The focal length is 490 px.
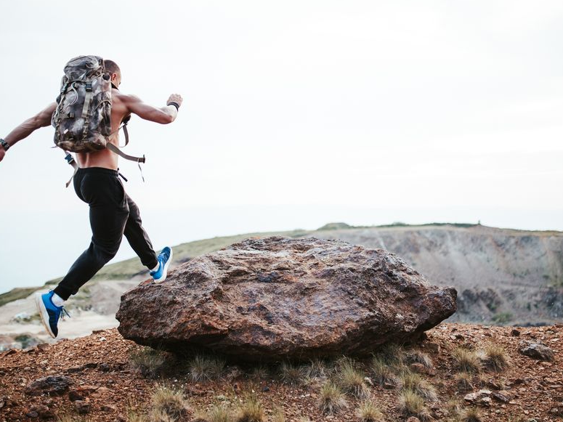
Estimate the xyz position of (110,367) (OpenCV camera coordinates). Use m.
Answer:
(-2.26, 2.09, 6.67)

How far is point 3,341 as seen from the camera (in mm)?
13961

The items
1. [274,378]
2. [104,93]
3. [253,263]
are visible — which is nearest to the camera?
[104,93]

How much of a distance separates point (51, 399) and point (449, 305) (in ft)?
17.9

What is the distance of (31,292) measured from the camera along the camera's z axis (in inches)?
787

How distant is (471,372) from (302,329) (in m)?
2.38

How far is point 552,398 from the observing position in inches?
229

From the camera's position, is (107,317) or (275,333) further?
(107,317)

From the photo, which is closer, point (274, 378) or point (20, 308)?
point (274, 378)

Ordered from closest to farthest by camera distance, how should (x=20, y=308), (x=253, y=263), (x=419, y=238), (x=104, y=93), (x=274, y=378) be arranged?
(x=104, y=93) < (x=274, y=378) < (x=253, y=263) < (x=20, y=308) < (x=419, y=238)

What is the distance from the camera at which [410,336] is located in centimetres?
732

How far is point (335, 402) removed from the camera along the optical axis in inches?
225

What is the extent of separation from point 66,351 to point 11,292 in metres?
15.3

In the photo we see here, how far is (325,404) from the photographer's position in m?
5.71

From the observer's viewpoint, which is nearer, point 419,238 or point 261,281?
point 261,281

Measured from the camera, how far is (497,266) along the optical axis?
26.8 meters

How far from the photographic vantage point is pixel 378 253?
783 centimetres

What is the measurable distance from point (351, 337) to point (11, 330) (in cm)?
1264

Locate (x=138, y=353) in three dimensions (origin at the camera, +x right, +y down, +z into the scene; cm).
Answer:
(-196, 196, 689)

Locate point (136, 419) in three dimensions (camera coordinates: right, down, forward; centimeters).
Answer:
(-150, 216, 518)

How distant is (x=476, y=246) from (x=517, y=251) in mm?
2215

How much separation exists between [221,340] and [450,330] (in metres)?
4.37

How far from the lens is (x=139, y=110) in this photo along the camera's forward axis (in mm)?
5326
